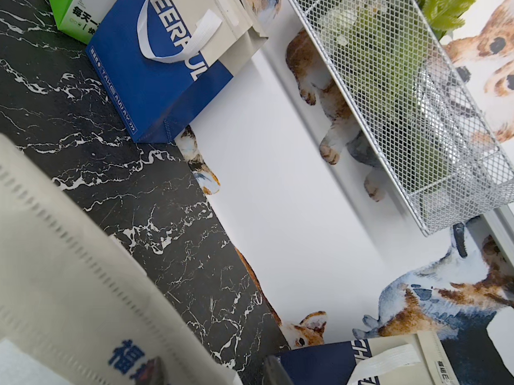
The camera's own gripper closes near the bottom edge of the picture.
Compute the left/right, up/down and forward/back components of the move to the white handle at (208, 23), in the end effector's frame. left: 1.4 centimeters, up: 13.4 centimeters and forward: 42.2 centimeters
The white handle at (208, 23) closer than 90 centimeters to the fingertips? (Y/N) Y
